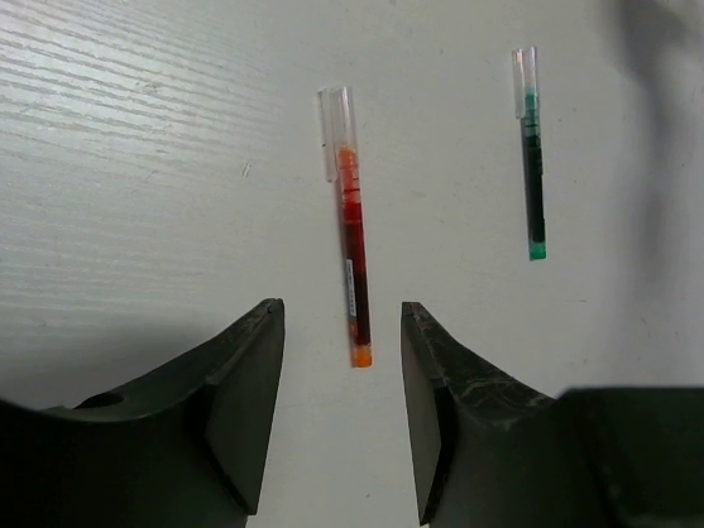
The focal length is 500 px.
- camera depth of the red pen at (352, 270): 9.8 in.
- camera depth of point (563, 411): 1.4 in.
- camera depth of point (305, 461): 9.9 in.
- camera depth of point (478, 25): 11.5 in.
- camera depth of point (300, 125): 9.1 in.
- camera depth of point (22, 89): 6.6 in.
